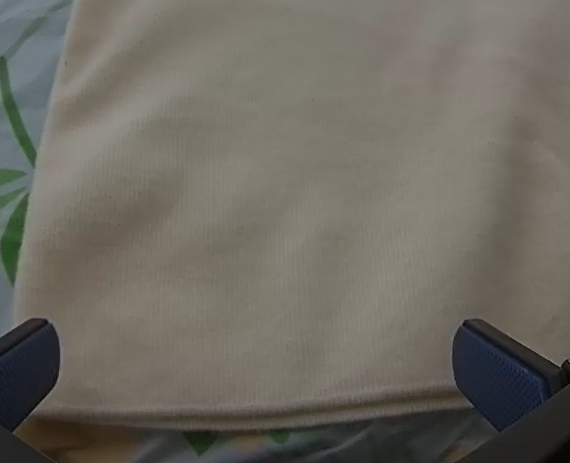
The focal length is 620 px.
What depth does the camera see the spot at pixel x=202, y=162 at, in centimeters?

25.1 cm

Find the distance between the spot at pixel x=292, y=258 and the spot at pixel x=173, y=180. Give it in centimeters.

5.8 cm

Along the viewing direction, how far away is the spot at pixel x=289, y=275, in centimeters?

22.9 cm

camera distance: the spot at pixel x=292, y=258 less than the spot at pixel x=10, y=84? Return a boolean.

true

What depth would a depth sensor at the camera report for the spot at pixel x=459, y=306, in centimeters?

21.7 cm

